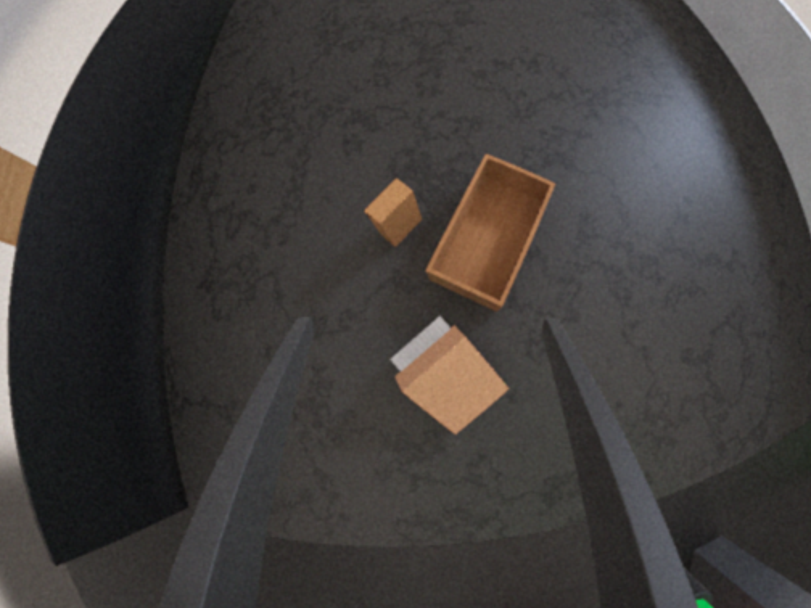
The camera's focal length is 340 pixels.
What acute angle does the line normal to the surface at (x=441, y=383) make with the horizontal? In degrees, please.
51
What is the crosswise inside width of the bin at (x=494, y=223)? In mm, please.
75
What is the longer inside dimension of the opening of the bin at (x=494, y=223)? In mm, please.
141
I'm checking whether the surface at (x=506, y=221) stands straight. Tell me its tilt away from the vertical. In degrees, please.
90
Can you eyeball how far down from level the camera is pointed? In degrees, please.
78
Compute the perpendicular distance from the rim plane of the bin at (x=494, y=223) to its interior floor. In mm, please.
44
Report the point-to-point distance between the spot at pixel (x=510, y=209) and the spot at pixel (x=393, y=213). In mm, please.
146
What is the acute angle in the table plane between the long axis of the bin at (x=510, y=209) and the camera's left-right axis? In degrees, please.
63
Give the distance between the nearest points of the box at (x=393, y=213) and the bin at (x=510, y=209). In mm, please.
42
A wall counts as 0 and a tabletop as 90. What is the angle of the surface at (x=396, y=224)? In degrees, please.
0
